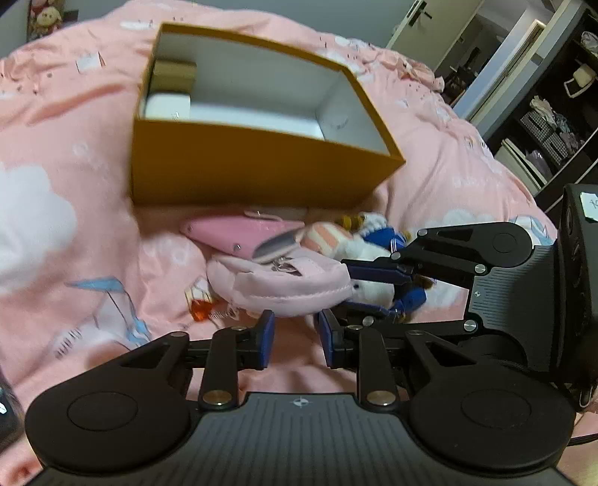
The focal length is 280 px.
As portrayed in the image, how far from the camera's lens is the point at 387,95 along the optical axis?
0.725m

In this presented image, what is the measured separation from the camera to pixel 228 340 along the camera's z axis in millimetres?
96

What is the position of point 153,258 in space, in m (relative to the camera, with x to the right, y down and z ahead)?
(-0.131, 0.007, 0.225)

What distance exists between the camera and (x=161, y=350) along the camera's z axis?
0.275 feet

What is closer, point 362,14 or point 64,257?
point 64,257

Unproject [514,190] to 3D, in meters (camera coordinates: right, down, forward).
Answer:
(0.332, -0.093, 0.331)

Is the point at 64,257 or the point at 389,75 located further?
the point at 389,75

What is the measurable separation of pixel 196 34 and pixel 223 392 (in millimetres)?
391

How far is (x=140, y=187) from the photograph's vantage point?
0.225m

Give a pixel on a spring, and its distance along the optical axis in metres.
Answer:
[219, 315], 0.226 metres

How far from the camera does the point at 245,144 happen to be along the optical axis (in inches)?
8.76

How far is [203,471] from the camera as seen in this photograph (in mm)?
36

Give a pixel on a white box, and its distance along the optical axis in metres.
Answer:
(166, 105), 0.284 metres

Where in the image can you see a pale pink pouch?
[283,283]

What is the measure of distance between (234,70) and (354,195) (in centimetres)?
25.4

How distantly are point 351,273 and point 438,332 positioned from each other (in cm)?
8.5

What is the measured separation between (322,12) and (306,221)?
1.978 meters

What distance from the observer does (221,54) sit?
0.305 meters

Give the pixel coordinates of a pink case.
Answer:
(239,233)

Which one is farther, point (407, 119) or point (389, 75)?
point (389, 75)

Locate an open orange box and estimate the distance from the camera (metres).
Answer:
(258, 164), 0.252 metres

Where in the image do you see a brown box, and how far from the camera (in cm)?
(175, 75), 27.5 cm

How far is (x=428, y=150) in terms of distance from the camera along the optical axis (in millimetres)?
363
